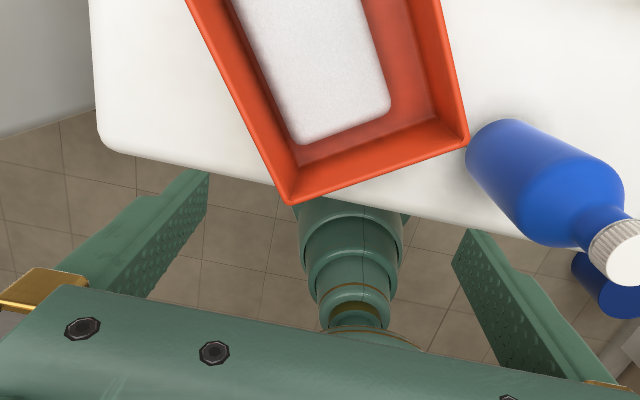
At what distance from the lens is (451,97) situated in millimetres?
363

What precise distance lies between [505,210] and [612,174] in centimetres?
9.7

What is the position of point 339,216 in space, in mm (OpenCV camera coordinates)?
(55, 47, 995)

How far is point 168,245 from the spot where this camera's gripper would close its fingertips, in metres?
0.068

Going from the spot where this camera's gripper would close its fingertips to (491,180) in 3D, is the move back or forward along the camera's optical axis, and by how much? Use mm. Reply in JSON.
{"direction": "forward", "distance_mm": 259}

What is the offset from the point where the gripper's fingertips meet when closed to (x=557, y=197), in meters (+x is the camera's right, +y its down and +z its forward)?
(0.211, -0.011, 0.169)

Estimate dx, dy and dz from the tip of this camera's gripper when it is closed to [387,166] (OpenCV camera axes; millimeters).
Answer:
(68, -46, 239)

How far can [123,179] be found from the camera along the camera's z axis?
1.568 meters

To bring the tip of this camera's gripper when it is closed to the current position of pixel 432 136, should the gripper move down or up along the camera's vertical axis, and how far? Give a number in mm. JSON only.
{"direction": "up", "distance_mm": 84}

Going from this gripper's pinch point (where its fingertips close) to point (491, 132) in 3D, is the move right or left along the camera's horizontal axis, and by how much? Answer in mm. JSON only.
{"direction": "right", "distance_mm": 215}

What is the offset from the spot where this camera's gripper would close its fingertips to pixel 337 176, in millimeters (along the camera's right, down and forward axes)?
(14, -37, 271)

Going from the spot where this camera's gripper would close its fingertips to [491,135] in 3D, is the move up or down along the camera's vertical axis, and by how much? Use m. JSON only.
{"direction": "up", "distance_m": 0.091}

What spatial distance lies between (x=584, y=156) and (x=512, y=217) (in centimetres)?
8.5

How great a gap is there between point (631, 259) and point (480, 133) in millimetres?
247

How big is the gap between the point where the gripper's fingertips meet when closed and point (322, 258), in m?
0.767

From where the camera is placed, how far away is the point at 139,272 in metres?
0.094

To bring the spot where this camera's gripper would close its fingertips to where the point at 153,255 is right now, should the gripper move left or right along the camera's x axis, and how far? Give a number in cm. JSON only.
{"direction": "left", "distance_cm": 5.5}

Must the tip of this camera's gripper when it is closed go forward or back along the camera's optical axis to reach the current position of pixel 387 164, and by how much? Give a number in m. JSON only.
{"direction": "forward", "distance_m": 0.244}

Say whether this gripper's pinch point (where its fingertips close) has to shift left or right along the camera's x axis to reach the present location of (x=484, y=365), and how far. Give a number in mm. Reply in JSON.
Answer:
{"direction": "right", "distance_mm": 24}

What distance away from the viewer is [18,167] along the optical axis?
1.565m
